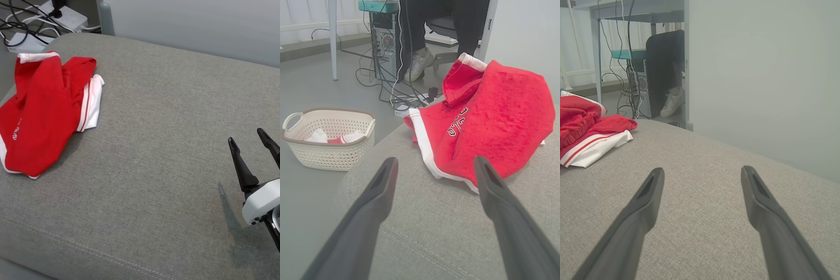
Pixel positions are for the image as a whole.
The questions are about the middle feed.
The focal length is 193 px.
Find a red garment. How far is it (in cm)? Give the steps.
Pixel: (493, 121)
Edges: (433, 174), (529, 71)
Size in pixels = sqrt((529 - 433)^2 + (174 - 71)^2) = 141 px
Real size: about 18.8 cm
Distance = focal length * real size / size in pixels = 193 * 18.8 / 141 = 25.7 cm
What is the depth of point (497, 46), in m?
0.75
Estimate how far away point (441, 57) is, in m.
1.69
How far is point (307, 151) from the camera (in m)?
0.67
